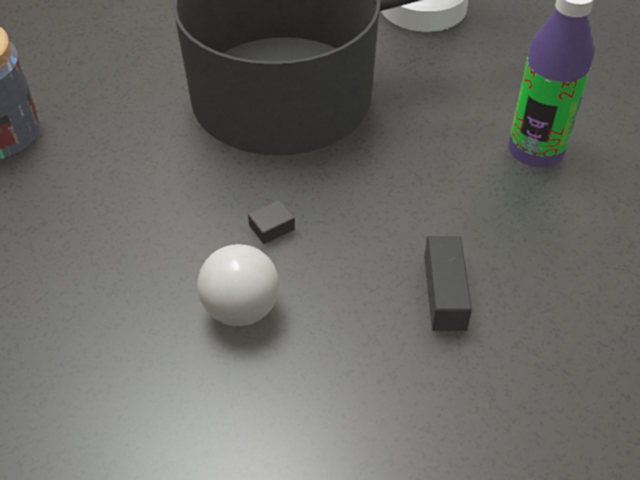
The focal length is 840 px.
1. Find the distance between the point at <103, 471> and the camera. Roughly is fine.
Approximately 62 cm.
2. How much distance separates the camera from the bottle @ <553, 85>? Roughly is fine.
Approximately 75 cm.
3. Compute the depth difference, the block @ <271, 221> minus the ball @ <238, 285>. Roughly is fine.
Approximately 10 cm.
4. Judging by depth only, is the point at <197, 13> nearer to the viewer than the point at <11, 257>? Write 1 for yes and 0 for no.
0
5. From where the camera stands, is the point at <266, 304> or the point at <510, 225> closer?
The point at <266, 304>.
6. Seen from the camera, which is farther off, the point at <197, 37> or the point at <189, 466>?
The point at <197, 37>.
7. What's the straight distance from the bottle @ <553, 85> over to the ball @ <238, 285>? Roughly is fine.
Approximately 34 cm.
